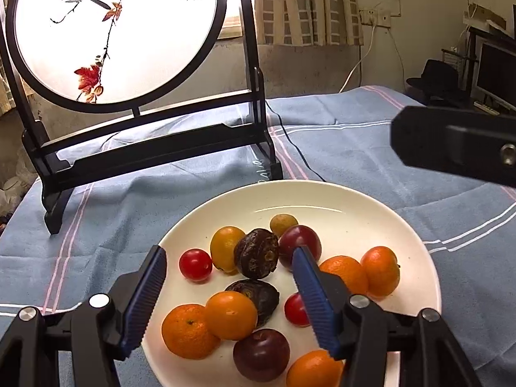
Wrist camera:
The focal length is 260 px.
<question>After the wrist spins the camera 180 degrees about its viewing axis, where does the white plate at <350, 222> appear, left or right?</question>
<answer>Left.</answer>
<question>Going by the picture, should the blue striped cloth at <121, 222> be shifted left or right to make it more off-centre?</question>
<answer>Left.</answer>
